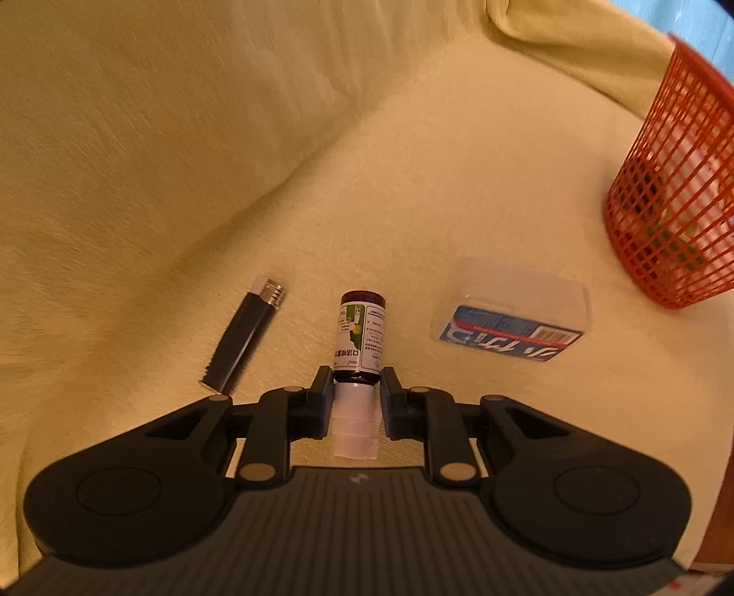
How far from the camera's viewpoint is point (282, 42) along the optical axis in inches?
6.75

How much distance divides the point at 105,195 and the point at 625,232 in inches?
14.21

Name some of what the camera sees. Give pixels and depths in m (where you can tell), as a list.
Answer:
- black lighter (245, 339): 0.209 m
- small brown bottle (360, 339): 0.157 m
- sofa seat (458, 206): 0.268 m
- clear plastic box (512, 321)

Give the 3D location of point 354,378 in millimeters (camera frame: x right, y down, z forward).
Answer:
(-4, 35, 148)

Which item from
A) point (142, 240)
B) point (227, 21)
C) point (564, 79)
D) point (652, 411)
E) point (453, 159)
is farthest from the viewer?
point (564, 79)

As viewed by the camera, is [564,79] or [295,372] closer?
[295,372]

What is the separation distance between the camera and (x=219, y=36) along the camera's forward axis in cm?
13.1

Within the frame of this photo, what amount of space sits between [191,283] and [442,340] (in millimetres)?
177

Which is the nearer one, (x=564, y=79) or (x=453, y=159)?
(x=453, y=159)

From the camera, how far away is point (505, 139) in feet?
1.013

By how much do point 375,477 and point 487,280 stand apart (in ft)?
0.402

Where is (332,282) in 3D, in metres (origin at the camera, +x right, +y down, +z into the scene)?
(-0.022, -0.010, 0.240)

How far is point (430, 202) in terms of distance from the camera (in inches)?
10.63

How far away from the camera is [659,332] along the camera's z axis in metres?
0.221

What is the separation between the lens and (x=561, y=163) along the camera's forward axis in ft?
0.973

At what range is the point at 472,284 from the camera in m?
0.160

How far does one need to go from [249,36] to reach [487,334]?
21.7 centimetres

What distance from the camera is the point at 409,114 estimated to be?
31.9cm
